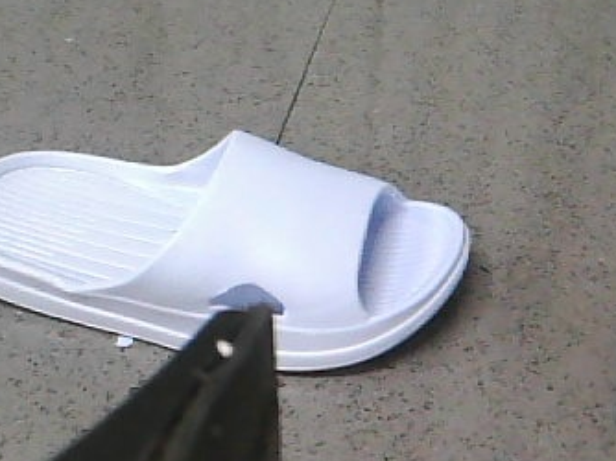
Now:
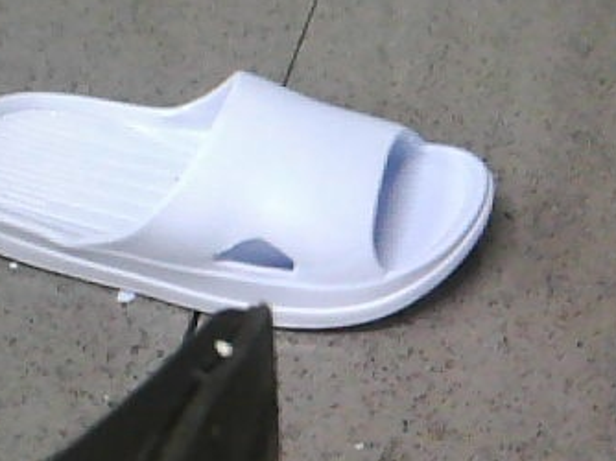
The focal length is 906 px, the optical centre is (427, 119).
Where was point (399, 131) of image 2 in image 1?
[383, 187]
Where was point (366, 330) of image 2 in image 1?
[349, 374]
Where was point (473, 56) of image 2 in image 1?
[452, 122]
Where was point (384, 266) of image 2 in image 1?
[368, 311]
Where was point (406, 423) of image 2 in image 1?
[387, 459]
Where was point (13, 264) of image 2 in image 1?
[19, 311]
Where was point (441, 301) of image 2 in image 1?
[421, 347]
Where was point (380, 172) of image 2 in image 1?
[365, 224]
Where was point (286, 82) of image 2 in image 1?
[278, 142]
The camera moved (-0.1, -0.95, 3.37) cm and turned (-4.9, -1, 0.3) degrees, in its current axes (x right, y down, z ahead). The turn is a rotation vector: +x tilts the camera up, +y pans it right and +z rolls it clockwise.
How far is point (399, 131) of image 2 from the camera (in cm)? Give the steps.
Same point in image 1: (383, 187)
Lens distortion: small
Without the rotation = (383, 187) rotated by (4.9, 1, -0.3) degrees = (399, 110)
Disparity in y = 110 - 131 = -21 px
Pixels from centre = 110 - 119 = -9 px
Depth = (focal length * move down - pixels from centre * move ahead) / disparity = (906 * (-0.95) - (-9) * 3.37) / (-21) = (-860.7 - (-30.33)) / (-21) = -830.37 / (-21) = 39.5 cm
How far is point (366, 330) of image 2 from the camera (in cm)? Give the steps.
Same point in image 1: (349, 374)
Lens distortion: small
Without the rotation = (349, 374) rotated by (4.9, 1, -0.3) degrees = (367, 292)
Disparity in y = 292 - 330 = -38 px
Pixels from centre = 292 - 119 = 173 px
Depth = (focal length * move down - pixels from centre * move ahead) / disparity = (906 * (-0.95) - 173 * 3.37) / (-38) = (-860.7 - 583.01) / (-38) = -1443.71 / (-38) = 38.0 cm
